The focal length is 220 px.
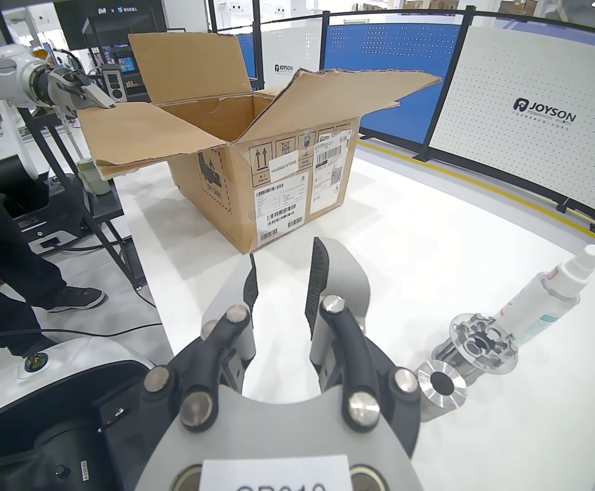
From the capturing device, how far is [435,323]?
0.848ft

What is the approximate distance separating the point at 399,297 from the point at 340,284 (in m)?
0.232

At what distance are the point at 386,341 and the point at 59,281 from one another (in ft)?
4.685

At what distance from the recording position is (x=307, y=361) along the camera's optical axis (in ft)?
0.760

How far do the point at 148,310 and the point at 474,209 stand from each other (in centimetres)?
132.8

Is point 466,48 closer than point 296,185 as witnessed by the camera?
No

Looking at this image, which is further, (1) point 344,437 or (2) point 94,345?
(2) point 94,345

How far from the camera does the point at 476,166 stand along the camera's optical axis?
1.913m

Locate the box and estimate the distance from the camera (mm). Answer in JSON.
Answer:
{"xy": [278, 185], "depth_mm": 295}

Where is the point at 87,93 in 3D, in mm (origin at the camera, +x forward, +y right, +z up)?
(343, -340, 251)

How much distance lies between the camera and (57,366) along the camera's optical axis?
1.441 feet

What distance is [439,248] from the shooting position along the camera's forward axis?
0.348 meters

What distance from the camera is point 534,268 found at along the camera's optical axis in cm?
31.7

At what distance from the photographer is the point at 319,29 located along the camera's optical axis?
2343mm

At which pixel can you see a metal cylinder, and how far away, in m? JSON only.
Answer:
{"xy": [440, 386], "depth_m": 0.170}

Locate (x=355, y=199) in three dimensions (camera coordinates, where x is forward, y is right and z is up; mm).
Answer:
(445, 126, 86)

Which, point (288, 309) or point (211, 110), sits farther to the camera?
point (211, 110)

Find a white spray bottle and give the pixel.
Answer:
(544, 302)

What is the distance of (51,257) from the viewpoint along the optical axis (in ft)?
4.452

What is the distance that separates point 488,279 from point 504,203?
6.181 ft
